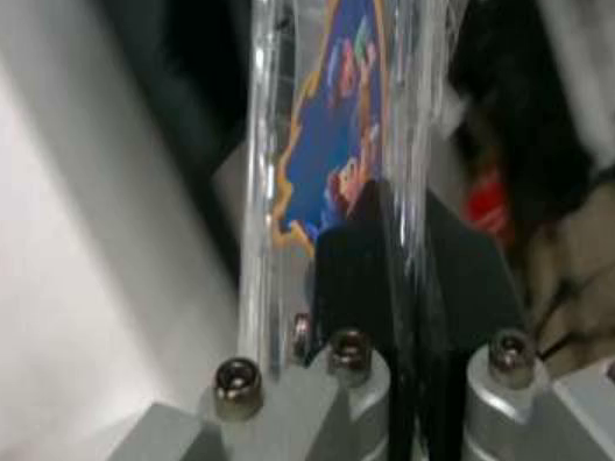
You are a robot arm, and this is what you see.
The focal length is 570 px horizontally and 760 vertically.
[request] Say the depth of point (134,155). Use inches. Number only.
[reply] 32.5
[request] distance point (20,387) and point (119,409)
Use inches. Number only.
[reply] 6.5
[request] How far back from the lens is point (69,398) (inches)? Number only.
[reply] 34.6
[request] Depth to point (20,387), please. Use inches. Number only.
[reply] 35.3
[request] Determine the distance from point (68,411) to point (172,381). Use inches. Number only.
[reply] 7.8
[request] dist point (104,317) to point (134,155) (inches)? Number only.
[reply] 6.9
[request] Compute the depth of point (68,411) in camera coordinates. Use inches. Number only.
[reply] 35.0
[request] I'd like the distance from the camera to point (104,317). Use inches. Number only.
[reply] 31.8
